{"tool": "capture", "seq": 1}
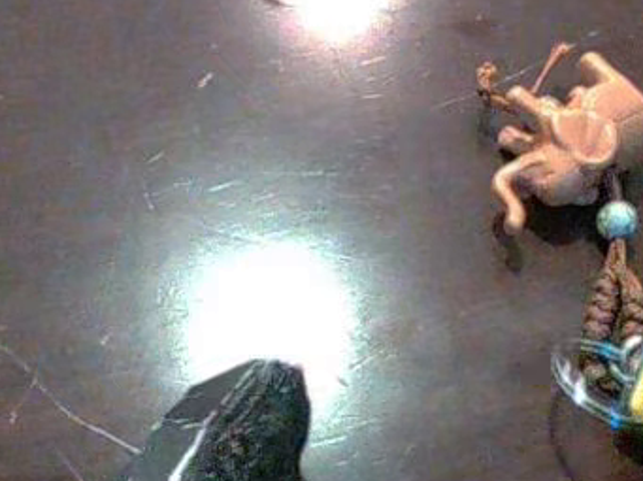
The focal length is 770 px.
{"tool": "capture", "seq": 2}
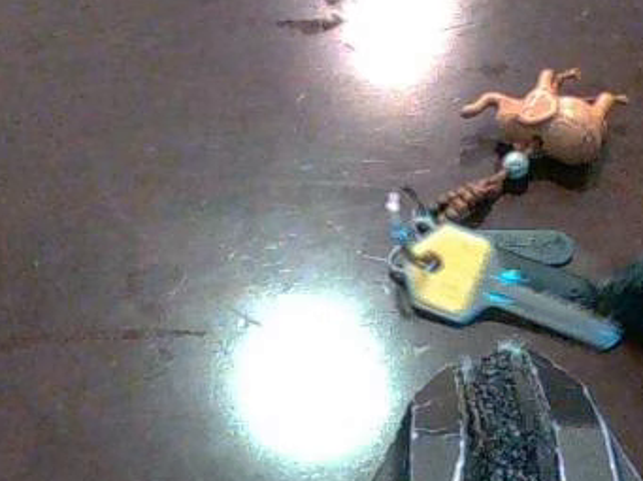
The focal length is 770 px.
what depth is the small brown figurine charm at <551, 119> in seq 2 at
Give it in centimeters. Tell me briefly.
About 19.3cm from the camera.

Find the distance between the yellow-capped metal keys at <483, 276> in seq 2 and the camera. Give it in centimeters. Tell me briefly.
Approximately 17.9cm.

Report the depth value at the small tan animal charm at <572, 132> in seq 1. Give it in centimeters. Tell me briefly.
Somewhere near 12.9cm.

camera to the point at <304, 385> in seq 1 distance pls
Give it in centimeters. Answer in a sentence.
I'd say 11.7cm.

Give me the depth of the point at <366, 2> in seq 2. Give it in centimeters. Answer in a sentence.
Its depth is about 24.6cm.

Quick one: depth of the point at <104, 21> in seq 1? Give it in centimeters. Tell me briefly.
About 17.1cm from the camera.

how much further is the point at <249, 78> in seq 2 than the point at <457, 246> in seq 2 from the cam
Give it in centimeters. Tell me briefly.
Estimated 4.0cm.

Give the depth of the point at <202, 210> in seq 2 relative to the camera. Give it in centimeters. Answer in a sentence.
That's 19.7cm.

